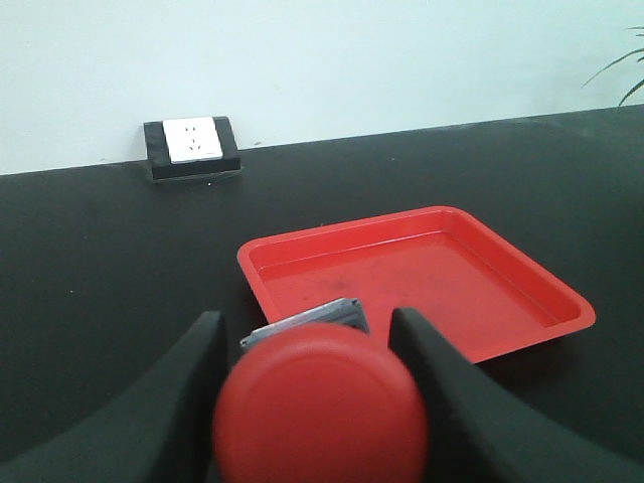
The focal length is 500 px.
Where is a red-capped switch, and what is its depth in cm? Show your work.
Position in the image: (320, 413)
Opposite edges: (221, 390), (418, 390)
Size in pixels = 418 - 221 = 197 px
Real size ~ 3.4 cm
Distance from the camera = focal length * real size / size in pixels = 500 * 3.4 / 197 = 8.6 cm
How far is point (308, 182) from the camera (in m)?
0.84
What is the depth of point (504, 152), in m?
0.98
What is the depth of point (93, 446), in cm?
6.8
